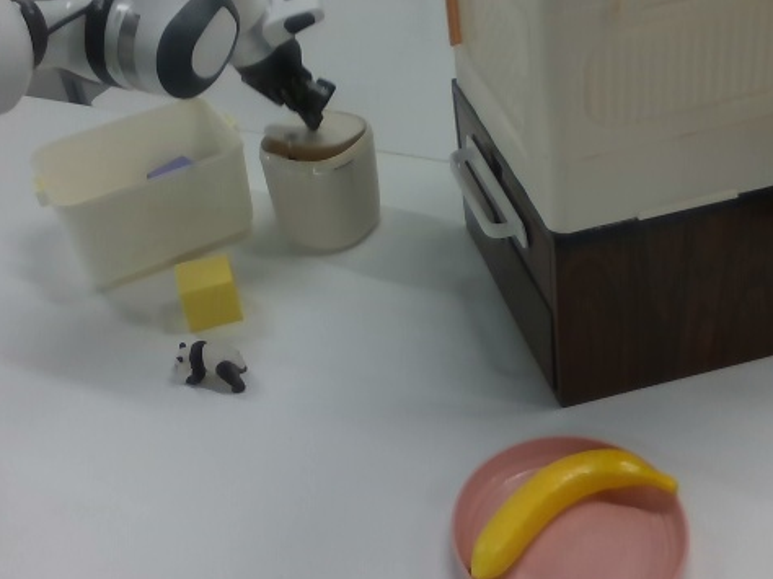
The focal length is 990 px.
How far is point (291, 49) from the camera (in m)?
1.077
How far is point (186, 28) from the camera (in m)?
0.909
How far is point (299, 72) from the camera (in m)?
1.098
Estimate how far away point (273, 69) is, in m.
1.069
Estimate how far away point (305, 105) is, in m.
1.170
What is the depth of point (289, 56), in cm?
107.5
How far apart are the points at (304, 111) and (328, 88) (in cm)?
6.6
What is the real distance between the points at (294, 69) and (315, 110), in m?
0.072
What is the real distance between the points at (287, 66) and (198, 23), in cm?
17.9
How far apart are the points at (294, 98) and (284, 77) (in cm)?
5.6
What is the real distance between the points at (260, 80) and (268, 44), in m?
0.059
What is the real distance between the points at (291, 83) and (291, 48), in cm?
5.1
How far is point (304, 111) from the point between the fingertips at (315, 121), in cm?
5.0
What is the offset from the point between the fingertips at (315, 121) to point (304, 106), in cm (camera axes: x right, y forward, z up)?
-1.0, -5.6, 1.2
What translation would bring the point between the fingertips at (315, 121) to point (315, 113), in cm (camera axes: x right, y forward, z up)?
0.4, -6.2, 0.4
